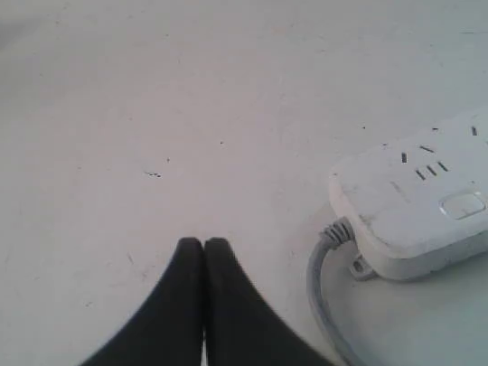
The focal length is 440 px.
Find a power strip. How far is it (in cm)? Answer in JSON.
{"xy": [416, 213], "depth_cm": 20.2}
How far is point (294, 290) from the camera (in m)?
0.226
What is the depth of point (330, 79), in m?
0.337
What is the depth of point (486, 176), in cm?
20.6
